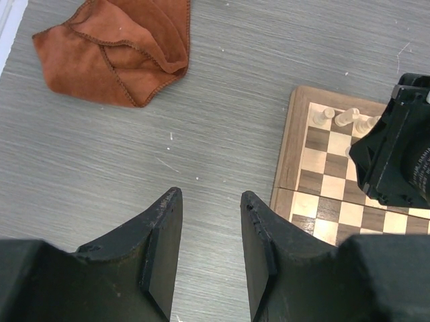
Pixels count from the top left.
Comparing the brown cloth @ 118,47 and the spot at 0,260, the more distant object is the brown cloth @ 118,47.
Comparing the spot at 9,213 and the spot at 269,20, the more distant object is the spot at 269,20.
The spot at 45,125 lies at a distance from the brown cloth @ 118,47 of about 14.6 cm.
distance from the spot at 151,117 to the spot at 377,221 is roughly 33.2 cm
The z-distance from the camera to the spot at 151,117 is 39.8 cm.
